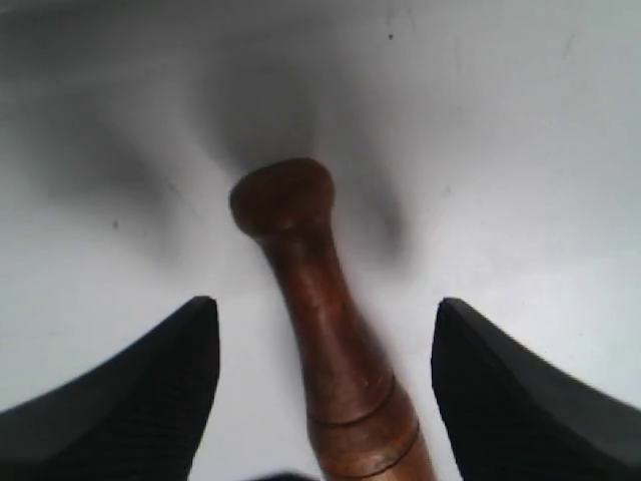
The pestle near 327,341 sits 124 mm from the camera.
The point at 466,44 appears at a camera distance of 120 mm.
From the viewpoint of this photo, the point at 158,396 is 82 mm away.
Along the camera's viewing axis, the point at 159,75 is 122 mm out.
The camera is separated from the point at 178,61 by 121 mm.
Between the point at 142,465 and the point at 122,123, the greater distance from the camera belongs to the point at 122,123.
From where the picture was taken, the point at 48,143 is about 128 mm away.
